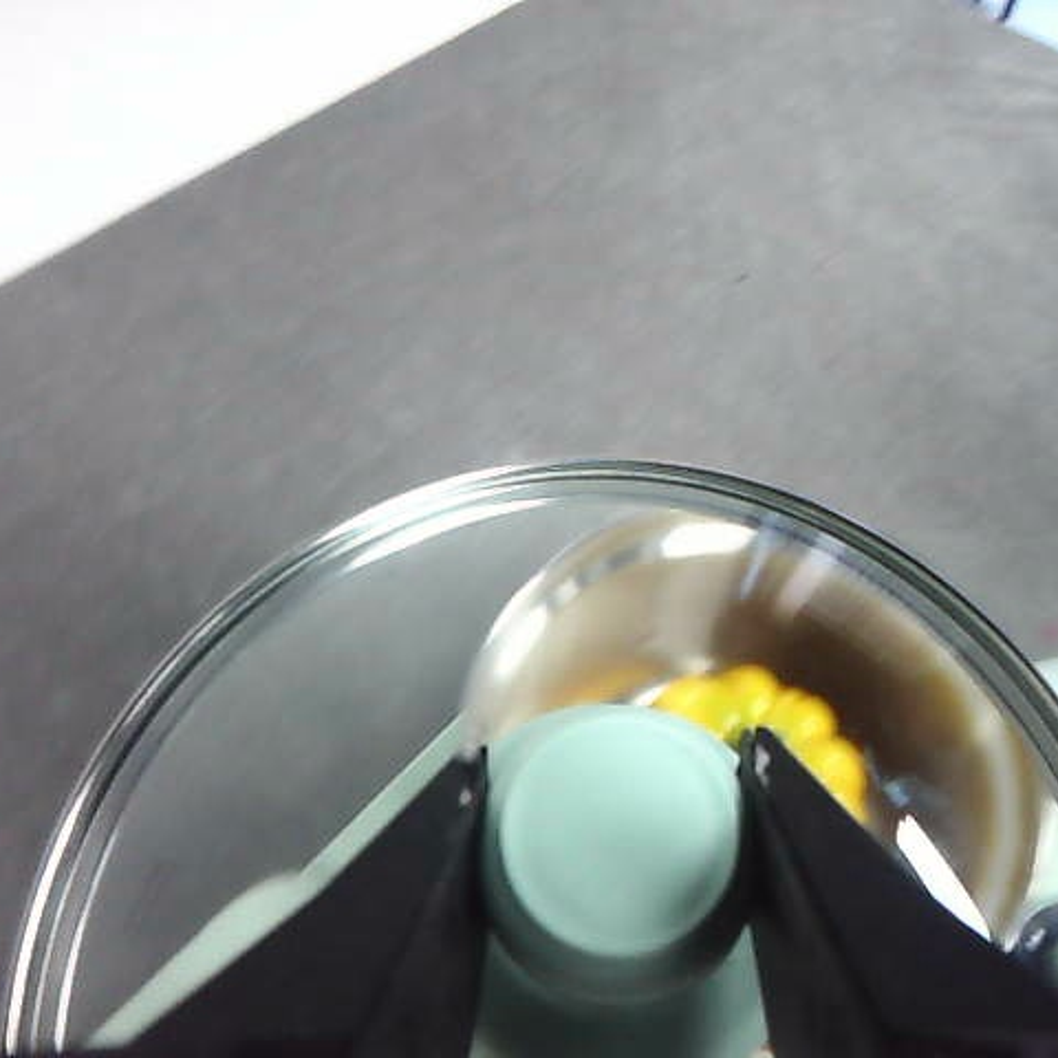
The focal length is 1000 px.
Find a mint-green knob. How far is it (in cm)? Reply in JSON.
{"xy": [611, 838], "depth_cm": 10.3}
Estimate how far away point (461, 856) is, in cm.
9.8
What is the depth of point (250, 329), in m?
0.527
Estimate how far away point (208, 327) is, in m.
0.526
